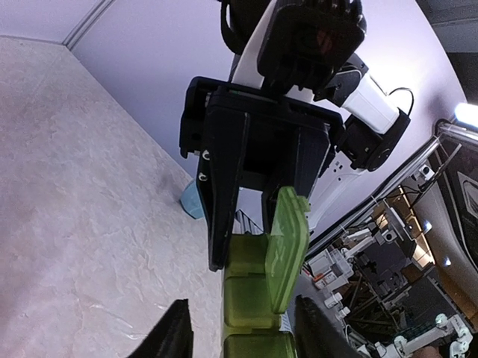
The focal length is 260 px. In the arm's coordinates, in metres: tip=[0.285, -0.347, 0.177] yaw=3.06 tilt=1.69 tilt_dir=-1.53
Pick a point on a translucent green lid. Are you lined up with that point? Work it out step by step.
Translucent green lid: pixel (289, 235)
Spot straight below the gripper: (243, 309)
Error right in the image ≈ -0.017 m, after correcting for the viewing angle (in raw pixels, the point is right of the landing spot)
Error up in the image ≈ -0.003 m
Image right, in the arm's axes = (cos(yaw), sin(yaw)) = (cos(3.06), sin(3.06)) = (-0.997, 0.082)
Image up, in the arm's axes = (-sin(yaw), cos(yaw)) = (-0.082, -0.997)
Move = error right × image right + error up × image up = -0.017 × (-0.997, 0.082) + (-0.003) × (-0.082, -0.997) = (0.017, 0.002) m
Target = tip + move = (0.285, -0.347) + (0.017, 0.002) = (0.302, -0.345) m
Distance to move = √(0.017² + 0.002²) = 0.017 m
Lined up (within 0.02 m)? 0.017 < 0.02, so yes
